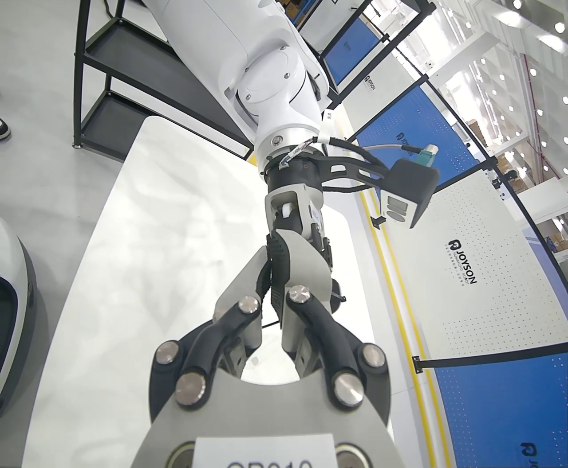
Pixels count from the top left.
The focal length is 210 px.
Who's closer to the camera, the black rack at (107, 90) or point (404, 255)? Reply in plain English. Pretty sure it's the black rack at (107, 90).
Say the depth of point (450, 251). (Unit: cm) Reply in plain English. It's 136.3 cm away.
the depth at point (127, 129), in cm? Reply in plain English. Depth: 95.0 cm.
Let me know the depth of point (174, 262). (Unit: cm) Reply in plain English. Its depth is about 30.2 cm.
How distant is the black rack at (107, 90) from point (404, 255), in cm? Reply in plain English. roughly 199.3 cm
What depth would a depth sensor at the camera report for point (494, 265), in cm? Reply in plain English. Point (494, 265) sits about 119.6 cm away.
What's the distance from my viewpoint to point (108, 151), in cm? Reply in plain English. About 87.4 cm.
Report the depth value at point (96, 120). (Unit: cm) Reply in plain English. Looks like 87.0 cm.
